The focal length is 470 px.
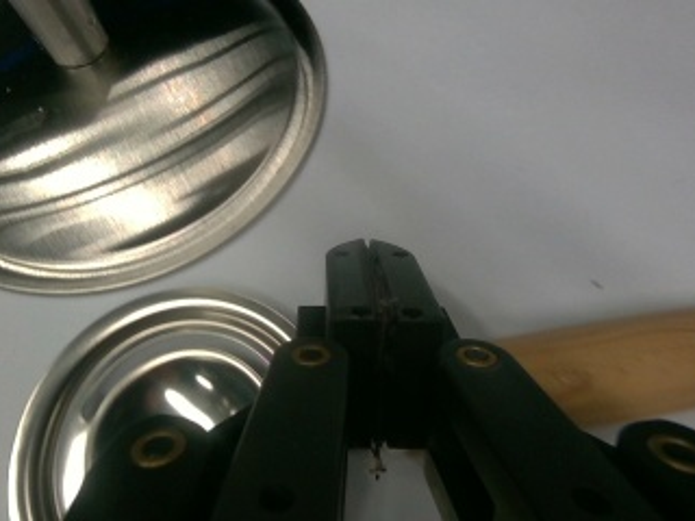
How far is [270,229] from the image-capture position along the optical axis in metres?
0.14

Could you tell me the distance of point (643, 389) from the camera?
108 mm

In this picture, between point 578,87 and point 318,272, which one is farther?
point 578,87

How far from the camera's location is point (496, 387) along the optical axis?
6.7cm

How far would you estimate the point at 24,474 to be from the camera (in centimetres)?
10.9

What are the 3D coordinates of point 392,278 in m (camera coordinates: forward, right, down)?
(0.090, 0.008, 0.003)

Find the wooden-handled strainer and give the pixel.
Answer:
(153, 409)

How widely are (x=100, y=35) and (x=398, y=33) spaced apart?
98 mm

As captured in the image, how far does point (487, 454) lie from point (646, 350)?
0.07 m

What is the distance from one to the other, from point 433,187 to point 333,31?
71mm

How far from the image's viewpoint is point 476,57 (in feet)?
0.54

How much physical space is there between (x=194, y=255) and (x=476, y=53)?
11.8 centimetres

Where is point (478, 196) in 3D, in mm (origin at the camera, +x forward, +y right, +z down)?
(145, 39, -19)

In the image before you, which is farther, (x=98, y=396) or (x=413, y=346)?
(x=98, y=396)

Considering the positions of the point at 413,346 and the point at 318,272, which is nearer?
the point at 413,346

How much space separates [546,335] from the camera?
11.5 centimetres

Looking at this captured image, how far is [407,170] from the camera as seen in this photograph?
0.15m

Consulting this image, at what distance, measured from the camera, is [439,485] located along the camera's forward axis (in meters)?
0.07
